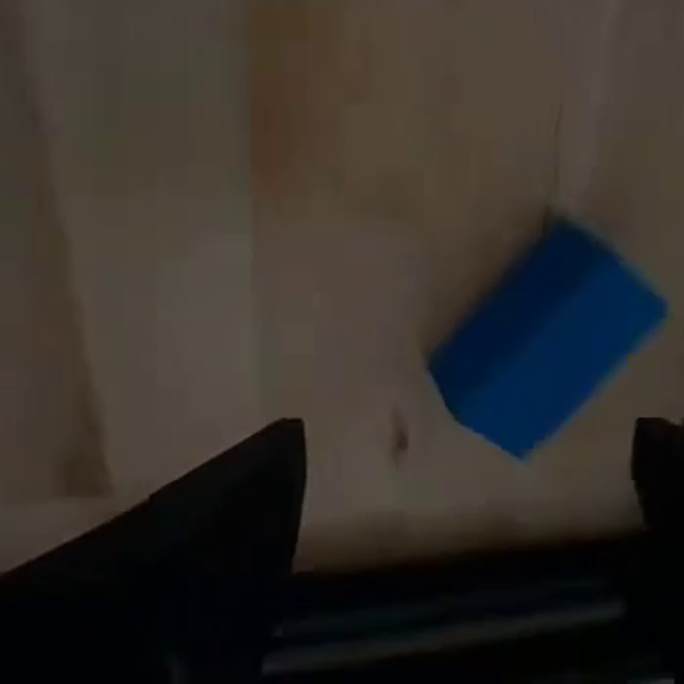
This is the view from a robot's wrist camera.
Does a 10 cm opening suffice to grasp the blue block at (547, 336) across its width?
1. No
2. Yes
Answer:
2.
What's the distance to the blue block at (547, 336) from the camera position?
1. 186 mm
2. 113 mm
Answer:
1.
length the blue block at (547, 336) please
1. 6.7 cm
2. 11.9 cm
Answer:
1.
